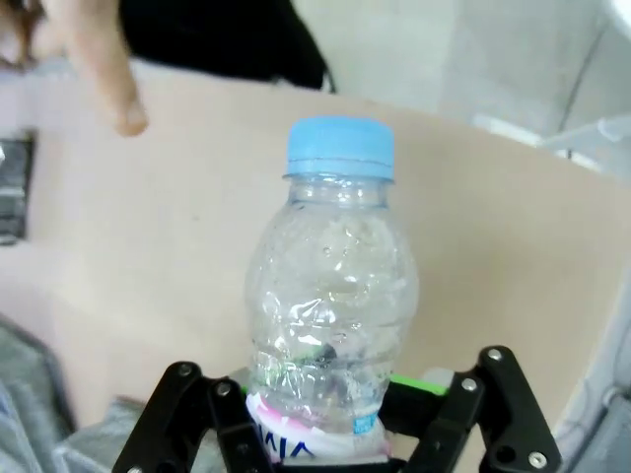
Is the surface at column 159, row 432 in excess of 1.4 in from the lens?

Yes.

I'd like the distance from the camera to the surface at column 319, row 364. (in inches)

Approx. 3.5 in.

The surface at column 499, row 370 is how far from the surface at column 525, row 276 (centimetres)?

Approx. 12.9 cm.

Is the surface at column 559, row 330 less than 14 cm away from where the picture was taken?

No.

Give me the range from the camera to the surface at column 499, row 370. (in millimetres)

Approx. 101 mm.

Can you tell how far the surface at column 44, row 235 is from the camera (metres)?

Approx. 0.283 m.

